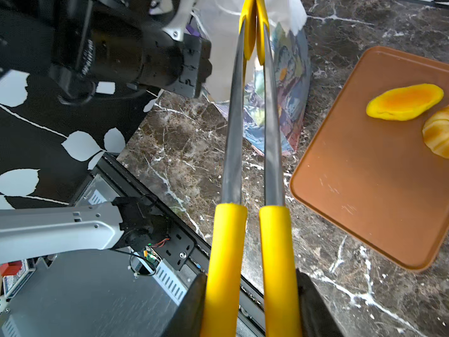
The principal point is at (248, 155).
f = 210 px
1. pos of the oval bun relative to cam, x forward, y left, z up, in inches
(15.8, -11.6, 4.1)
